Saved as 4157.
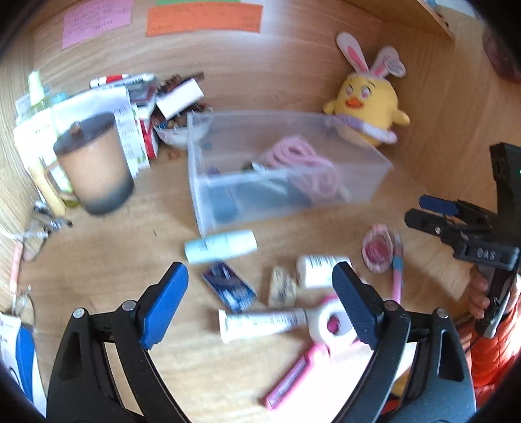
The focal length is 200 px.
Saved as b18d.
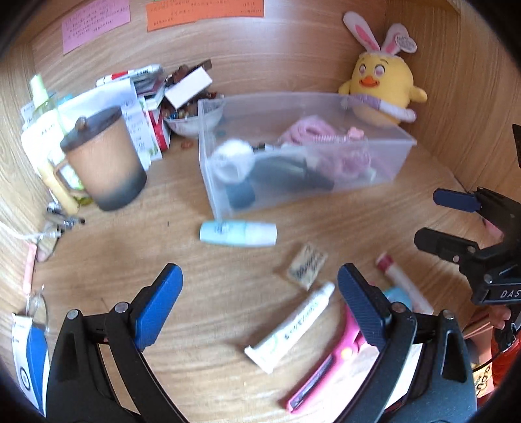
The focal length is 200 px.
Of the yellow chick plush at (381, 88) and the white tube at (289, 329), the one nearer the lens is the white tube.
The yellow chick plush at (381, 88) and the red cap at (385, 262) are 12.9 inches apart.
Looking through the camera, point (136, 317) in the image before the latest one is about 2.4 inches away.
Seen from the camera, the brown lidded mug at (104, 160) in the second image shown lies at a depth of 6.4 inches.
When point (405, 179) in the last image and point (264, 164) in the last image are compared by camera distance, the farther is point (405, 179) in the last image.
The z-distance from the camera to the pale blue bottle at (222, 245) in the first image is 7.5 inches.
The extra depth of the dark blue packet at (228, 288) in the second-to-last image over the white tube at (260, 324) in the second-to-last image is 1.0 inches.
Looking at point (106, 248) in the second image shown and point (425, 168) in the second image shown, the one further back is point (425, 168) in the second image shown.
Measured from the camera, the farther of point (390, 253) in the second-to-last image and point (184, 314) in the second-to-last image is point (390, 253) in the second-to-last image.
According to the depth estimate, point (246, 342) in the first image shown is 5.6 inches from the camera.
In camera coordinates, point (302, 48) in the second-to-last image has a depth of 12.3 inches.
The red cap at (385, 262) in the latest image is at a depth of 6.1 inches.
